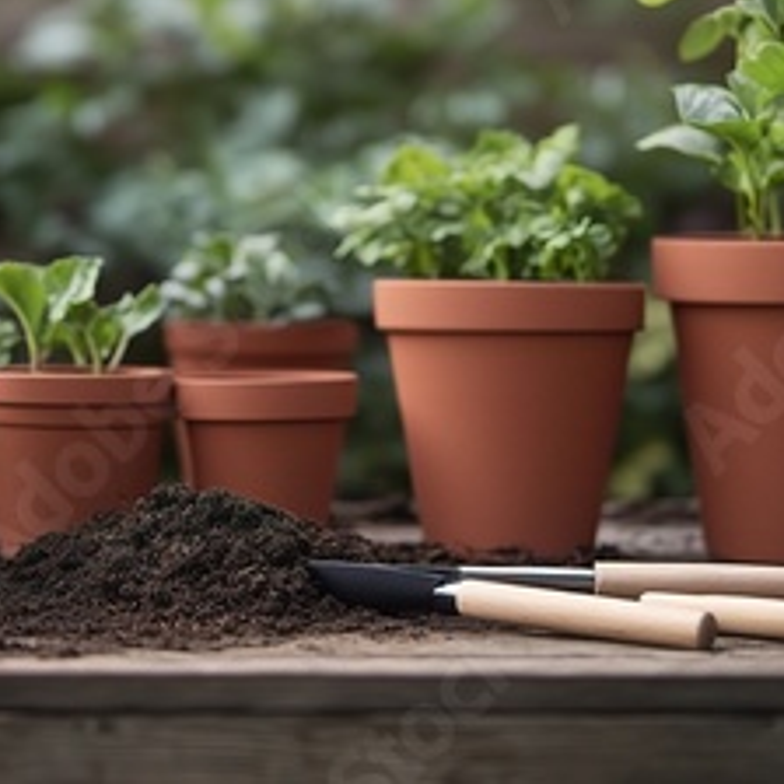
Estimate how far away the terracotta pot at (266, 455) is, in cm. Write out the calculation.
Edge pixels: (176, 408), (356, 408)
Real span ≈ 23.6 cm
Span in pixels = 356 - 176 = 180 px
Focal length ≈ 2060 px
Distance = focal length * real span / span in pixels = 2060 * 23.6 / 180 = 270.1 cm
